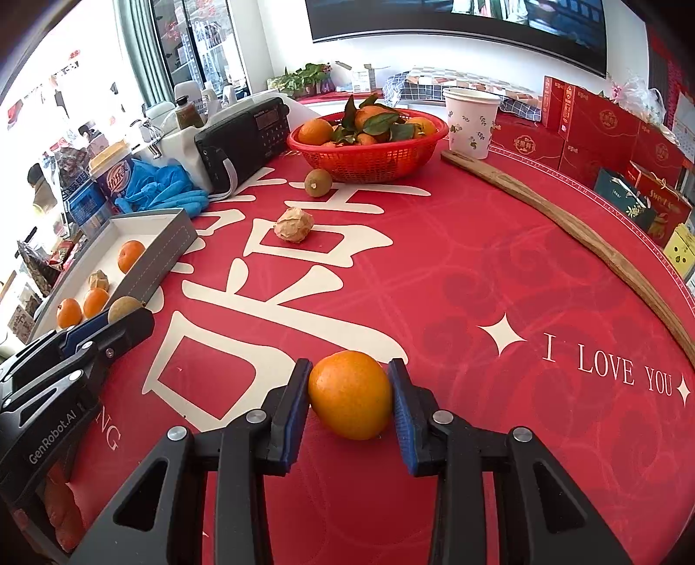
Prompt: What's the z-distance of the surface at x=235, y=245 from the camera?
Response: From the viewpoint of this photo, the surface at x=235, y=245 is 0.214 metres away.

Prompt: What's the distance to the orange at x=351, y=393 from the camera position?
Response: Along the camera's viewing axis, the orange at x=351, y=393 is 0.092 metres out.

